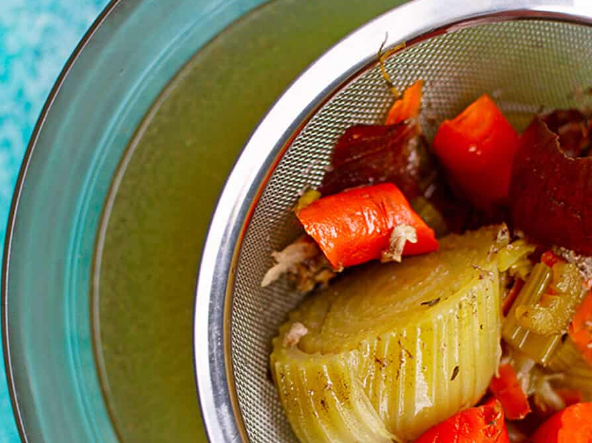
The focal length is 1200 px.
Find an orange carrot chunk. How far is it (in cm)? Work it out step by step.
Position in the image: (363, 225)
Edges: (302, 225), (429, 227)
Apparent span = √((429 − 302)² + (227 − 225)²) = 127 px
Real span ≈ 3.4 cm
Distance from the camera = focal length × real span ÷ apparent span = 1200 × 3.4 ÷ 127 = 32.1 cm
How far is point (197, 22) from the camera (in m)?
0.355
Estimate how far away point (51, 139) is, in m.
0.335
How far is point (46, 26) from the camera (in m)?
0.359
